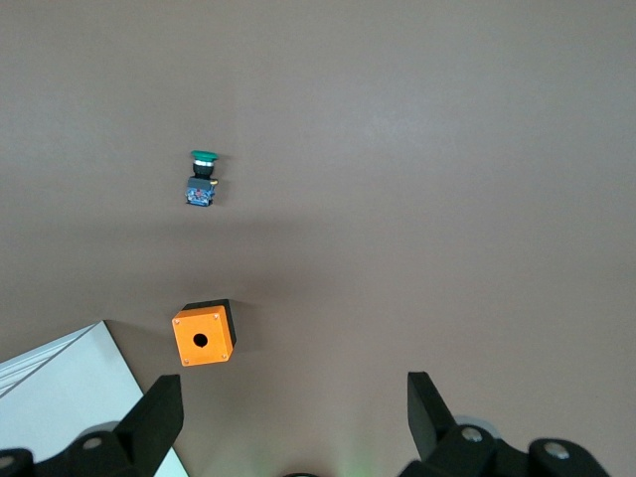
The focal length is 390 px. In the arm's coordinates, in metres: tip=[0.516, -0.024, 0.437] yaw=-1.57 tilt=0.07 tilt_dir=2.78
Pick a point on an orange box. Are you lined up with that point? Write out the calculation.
Orange box: pixel (204, 325)
Where the gripper would land: (317, 227)
Gap right in the image ≈ -0.169 m
Gap up in the image ≈ -0.135 m
Image right, in the arm's axes = (cos(yaw), sin(yaw)) = (cos(-1.57), sin(-1.57)) = (0.001, -1.000)
Image up, in the arm's axes = (-sin(yaw), cos(yaw)) = (1.000, 0.001)
Move = gap right × image right + gap up × image up = -0.169 × (0.001, -1.000) + (-0.135) × (1.000, 0.001) = (-0.135, 0.169) m
New position = tip + move = (0.516, -0.024) + (-0.135, 0.169) = (0.381, 0.145) m
Length of the move = √((-0.135)² + 0.169²) = 0.216 m
Lined up (within 0.02 m)? 0.216 ≥ 0.02, so no
